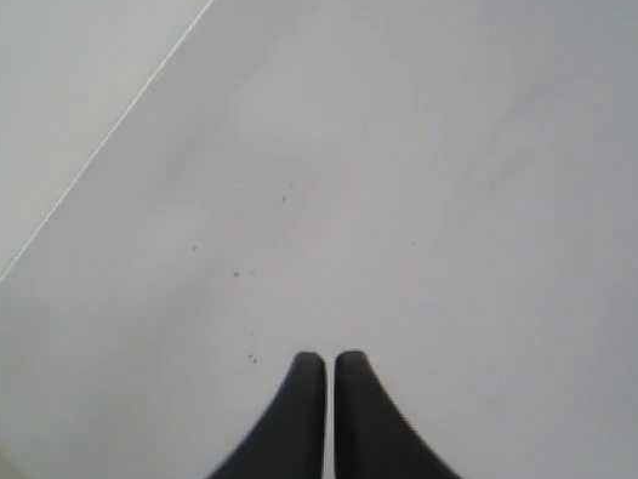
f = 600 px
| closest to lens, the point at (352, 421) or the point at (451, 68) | the point at (352, 421) |
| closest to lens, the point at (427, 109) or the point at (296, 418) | the point at (296, 418) |
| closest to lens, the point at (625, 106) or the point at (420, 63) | the point at (625, 106) |
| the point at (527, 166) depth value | 352 mm |
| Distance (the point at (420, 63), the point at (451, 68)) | 22 mm |
